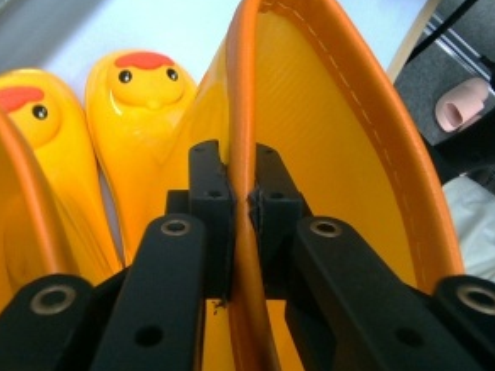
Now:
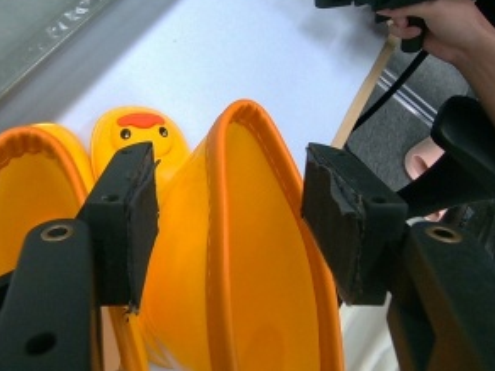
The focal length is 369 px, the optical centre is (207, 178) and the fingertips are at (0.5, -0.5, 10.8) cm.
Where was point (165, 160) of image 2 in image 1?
[176, 108]
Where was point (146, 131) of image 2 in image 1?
[151, 72]
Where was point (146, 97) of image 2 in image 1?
[150, 35]
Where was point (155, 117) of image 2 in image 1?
[161, 58]
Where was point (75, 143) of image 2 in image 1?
[65, 93]
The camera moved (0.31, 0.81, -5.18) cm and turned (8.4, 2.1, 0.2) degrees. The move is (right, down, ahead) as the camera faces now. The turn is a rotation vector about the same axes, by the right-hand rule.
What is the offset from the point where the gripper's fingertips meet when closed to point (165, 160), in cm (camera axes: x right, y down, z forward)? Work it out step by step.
Same point in image 1: (176, 108)
Lens distortion: small
Corrected for the turn = (176, 108) rotated by (-8.4, -2.1, -0.2) degrees = (163, 163)
Parallax in y = 163 - 160 = 3 px, too small to triangulate
Depth ~ 31.0 cm
Right of the camera = (x - centre x) * depth / focal length = (165 - 207) * 31.0 / 369 = -3.5 cm
Down from the camera = (y - centre y) * depth / focal length = (160 - 178) * 31.0 / 369 = -1.5 cm
From the fingertips = (right, down, depth) - fingertips = (-3.5, -1.5, 31.0) - (0.5, -0.5, 10.8) = (-4.0, -1.0, 20.2) cm
Between the fingers? no
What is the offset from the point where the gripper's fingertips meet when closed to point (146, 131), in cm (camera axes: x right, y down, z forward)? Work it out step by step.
Same point in image 1: (151, 72)
Lens distortion: small
Corrected for the turn = (151, 72) rotated by (-8.4, -2.1, -0.2) degrees = (139, 128)
Parallax in x = 139 - 146 = -7 px, too small to triangulate
Depth ~ 31.3 cm
Right of the camera = (x - centre x) * depth / focal length = (146 - 207) * 31.3 / 369 = -5.2 cm
Down from the camera = (y - centre y) * depth / focal length = (131 - 178) * 31.3 / 369 = -4.0 cm
From the fingertips = (right, down, depth) - fingertips = (-5.2, -4.0, 31.3) - (0.5, -0.5, 10.8) = (-5.7, -3.5, 20.5) cm
Between the fingers? no
